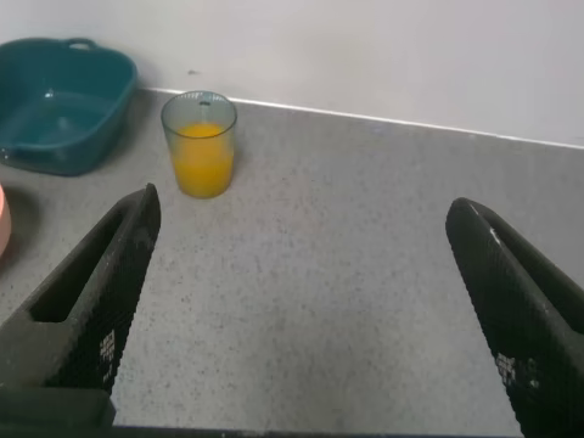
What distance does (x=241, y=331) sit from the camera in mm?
401

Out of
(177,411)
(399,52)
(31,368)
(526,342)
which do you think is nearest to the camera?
(31,368)

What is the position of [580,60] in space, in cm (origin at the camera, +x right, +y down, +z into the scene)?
(38.7, -21.3, 55.0)

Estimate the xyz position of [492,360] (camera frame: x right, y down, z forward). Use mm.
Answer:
(207, 147, 417)

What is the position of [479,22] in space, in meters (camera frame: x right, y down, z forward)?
(0.240, -0.252, 0.520)

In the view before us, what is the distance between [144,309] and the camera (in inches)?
15.80

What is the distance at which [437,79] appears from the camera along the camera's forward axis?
0.58 m

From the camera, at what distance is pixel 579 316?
0.272 ft

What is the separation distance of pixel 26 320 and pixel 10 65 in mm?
610

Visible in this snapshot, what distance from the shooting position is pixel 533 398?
0.08m

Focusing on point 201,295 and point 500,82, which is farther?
point 500,82

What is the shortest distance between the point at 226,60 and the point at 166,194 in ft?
0.75

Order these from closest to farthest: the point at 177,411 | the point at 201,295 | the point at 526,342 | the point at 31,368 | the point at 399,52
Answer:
1. the point at 31,368
2. the point at 526,342
3. the point at 177,411
4. the point at 201,295
5. the point at 399,52

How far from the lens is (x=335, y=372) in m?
0.39

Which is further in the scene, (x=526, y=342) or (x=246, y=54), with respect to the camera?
(x=246, y=54)

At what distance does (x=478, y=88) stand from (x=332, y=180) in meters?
0.26

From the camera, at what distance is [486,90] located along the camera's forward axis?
1.941 ft

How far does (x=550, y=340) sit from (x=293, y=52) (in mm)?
553

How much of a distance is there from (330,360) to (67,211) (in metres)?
0.35

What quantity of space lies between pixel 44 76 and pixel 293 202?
0.41 m

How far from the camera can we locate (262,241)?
472 millimetres

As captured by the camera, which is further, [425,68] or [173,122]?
[425,68]

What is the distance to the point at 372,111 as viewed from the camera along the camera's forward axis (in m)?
0.63
